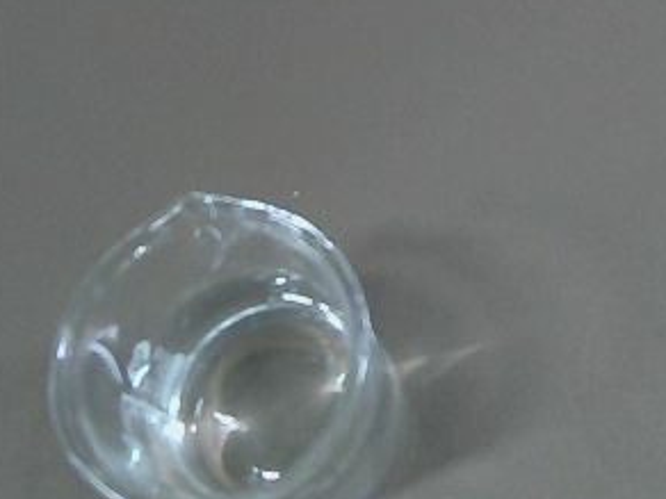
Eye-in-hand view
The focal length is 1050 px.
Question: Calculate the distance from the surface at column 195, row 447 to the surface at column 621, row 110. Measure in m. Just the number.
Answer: 0.12

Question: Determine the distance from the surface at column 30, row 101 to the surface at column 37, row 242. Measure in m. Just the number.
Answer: 0.04

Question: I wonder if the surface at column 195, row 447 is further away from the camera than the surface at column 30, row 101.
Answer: No.

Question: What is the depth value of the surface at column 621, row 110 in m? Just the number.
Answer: 0.23

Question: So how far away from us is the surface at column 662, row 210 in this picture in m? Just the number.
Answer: 0.22

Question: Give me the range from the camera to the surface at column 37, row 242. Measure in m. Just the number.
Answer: 0.25

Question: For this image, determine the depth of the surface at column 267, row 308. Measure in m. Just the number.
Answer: 0.22

